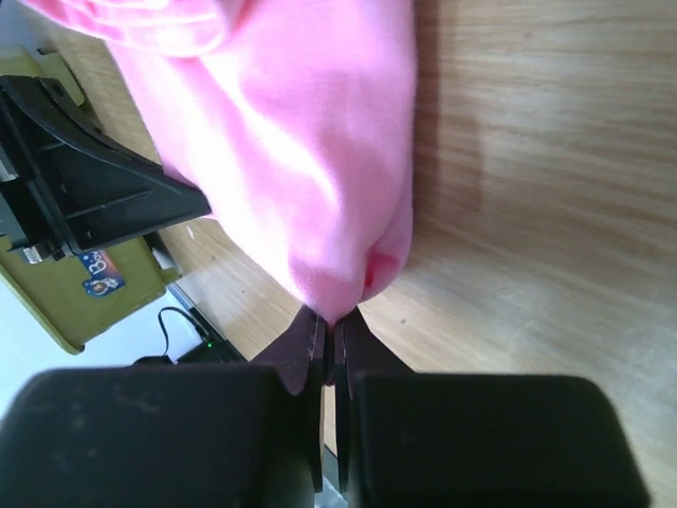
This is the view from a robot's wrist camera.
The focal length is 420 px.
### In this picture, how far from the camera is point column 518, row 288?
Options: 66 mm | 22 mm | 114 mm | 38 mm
114 mm

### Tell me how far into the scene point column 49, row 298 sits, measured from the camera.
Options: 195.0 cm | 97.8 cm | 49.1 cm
49.1 cm

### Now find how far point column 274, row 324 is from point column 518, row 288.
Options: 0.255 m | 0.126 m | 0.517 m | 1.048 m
0.255 m

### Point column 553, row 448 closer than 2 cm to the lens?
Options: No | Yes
No

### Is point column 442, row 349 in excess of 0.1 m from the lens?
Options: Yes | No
Yes

